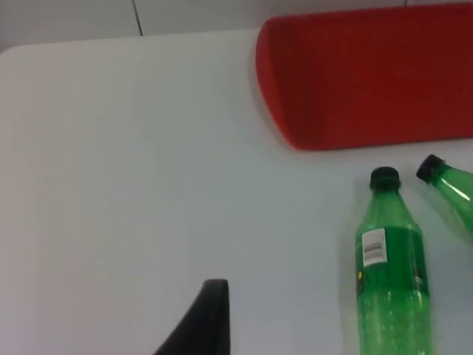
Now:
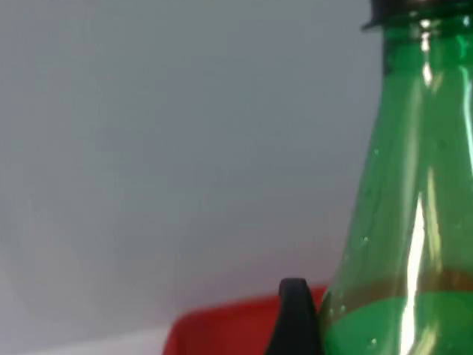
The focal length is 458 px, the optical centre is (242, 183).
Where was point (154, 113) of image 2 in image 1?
out of view
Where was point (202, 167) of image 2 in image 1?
out of view
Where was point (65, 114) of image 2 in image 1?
out of view
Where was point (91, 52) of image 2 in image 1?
out of view
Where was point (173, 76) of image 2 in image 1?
out of view
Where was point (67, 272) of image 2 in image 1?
out of view
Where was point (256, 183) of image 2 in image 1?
out of view
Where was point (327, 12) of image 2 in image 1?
out of view
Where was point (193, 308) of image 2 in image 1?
[283, 21]
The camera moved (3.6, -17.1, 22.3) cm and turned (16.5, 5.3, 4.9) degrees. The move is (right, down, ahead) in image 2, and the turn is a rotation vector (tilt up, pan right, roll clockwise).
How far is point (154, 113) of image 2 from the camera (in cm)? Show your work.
Same point in image 1: out of view, so can't triangulate
Depth by eye ≈ 34.8 cm
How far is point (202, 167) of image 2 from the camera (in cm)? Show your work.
Same point in image 1: out of view, so can't triangulate
Depth by eye ≈ 39.0 cm
